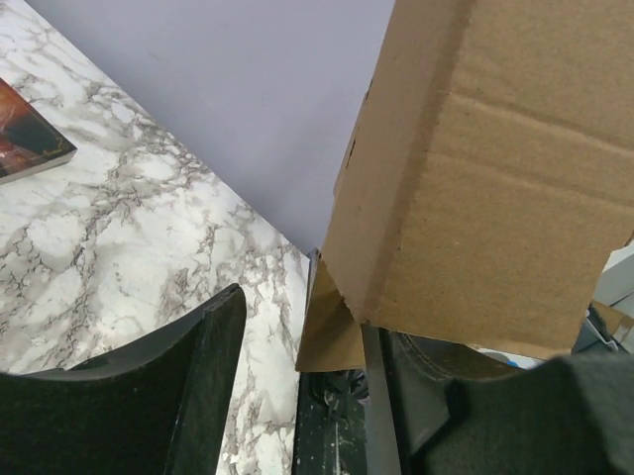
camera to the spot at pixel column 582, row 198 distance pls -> From the lens, the spot at pixel column 582, row 198 is about 8.0 centimetres away.
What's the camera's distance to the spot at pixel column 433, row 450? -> The camera sees the spot at pixel column 433, row 450 at a depth of 6.3 centimetres.
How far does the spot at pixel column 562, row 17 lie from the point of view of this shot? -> The depth of the spot at pixel column 562, row 17 is 7.1 centimetres.
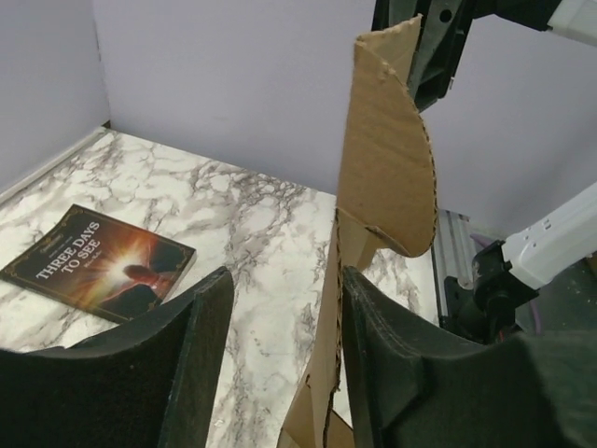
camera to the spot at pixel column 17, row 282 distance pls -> From the lens, the spot at pixel column 17, row 282 is about 46.6 centimetres away.
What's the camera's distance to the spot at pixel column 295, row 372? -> The camera sees the spot at pixel column 295, row 372 at a depth of 46.5 centimetres.
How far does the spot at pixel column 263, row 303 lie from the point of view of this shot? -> The depth of the spot at pixel column 263, row 303 is 53.4 centimetres.
